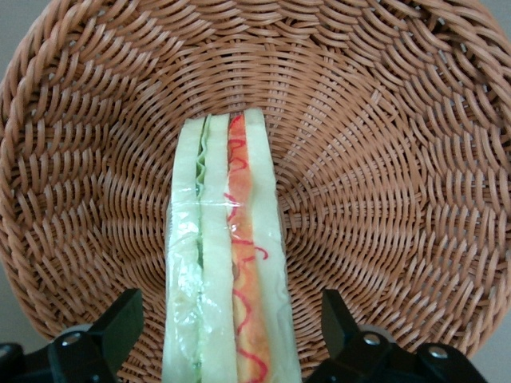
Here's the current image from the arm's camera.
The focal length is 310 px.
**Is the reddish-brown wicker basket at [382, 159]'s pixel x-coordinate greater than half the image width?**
yes

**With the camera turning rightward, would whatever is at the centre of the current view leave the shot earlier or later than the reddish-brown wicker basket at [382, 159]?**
earlier

